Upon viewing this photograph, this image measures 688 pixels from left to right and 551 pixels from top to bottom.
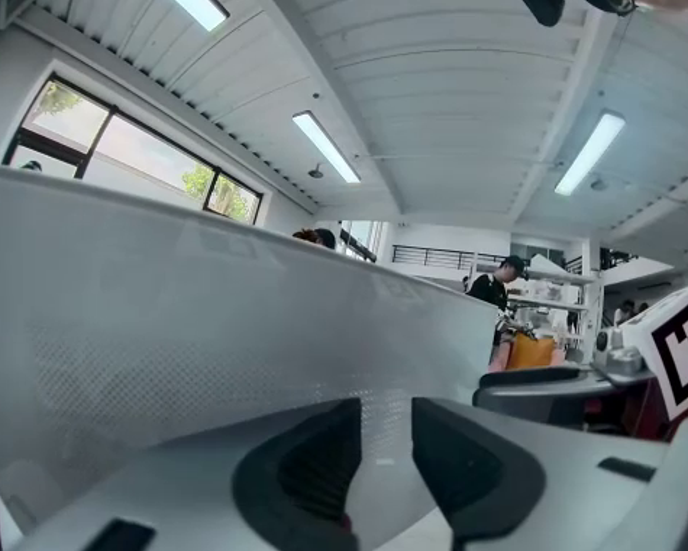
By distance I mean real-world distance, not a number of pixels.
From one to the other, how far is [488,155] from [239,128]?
3.079 meters

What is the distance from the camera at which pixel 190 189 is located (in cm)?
271.3

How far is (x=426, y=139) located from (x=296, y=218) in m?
2.823

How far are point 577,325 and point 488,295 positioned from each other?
102.71 inches

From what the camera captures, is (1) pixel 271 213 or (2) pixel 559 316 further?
(1) pixel 271 213

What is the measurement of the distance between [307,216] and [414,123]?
2.981m

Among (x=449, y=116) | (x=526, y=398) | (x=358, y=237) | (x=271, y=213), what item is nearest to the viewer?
(x=526, y=398)

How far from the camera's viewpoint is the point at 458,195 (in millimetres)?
3071

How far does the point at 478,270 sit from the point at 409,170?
1729 millimetres

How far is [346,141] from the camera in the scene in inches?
98.57

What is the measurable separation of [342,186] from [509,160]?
2.607 meters

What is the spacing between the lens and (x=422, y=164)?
2.624 metres

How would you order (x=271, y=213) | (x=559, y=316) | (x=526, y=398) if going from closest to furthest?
1. (x=526, y=398)
2. (x=559, y=316)
3. (x=271, y=213)

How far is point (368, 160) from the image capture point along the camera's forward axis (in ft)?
8.314

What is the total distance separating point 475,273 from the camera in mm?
2742

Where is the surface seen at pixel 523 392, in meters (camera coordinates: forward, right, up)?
(0.103, 0.117, -0.077)

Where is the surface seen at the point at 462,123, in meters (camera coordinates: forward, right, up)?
(1.769, 1.119, 1.563)

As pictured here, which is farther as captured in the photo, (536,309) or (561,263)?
(561,263)

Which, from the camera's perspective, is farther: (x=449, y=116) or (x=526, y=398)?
(x=449, y=116)

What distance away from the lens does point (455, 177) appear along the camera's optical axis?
2.678 meters

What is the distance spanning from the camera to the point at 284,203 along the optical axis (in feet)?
13.032

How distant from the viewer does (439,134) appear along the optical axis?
6.617 ft

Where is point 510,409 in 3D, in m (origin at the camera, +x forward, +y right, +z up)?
(0.105, 0.110, -0.091)
